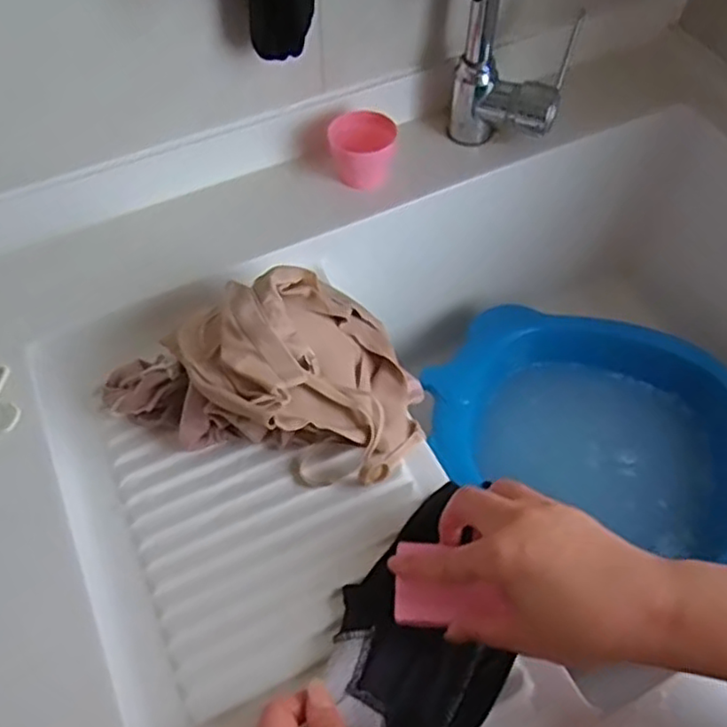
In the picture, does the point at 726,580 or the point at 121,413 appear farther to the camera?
the point at 121,413

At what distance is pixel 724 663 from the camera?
311 millimetres

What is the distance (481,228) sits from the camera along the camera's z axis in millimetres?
842

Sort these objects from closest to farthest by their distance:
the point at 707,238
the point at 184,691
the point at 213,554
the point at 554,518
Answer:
the point at 554,518
the point at 184,691
the point at 213,554
the point at 707,238

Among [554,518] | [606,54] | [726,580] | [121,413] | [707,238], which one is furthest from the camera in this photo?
[606,54]

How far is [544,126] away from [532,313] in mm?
199

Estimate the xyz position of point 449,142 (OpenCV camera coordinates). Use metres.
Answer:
(0.083, -0.215, 0.659)

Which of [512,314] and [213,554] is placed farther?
[512,314]

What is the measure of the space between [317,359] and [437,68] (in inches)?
13.39

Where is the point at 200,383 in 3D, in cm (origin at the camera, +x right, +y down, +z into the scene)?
(-10.9, 1.3, 45.4)

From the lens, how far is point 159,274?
26.42 inches

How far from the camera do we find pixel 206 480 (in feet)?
1.608

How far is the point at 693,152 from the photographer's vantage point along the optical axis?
655 mm

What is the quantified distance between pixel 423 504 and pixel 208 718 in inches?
7.50

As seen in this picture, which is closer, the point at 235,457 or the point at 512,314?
the point at 235,457

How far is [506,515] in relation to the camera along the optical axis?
1.249ft

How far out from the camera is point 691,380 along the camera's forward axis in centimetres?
68.3

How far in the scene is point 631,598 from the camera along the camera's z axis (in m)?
0.333

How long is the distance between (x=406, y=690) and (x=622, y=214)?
22.37 inches

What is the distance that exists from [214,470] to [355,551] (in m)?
0.121

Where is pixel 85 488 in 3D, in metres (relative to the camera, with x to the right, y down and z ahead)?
(-0.194, 0.087, 0.471)

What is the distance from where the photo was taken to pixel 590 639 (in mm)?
341

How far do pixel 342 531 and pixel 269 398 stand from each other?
0.105 metres
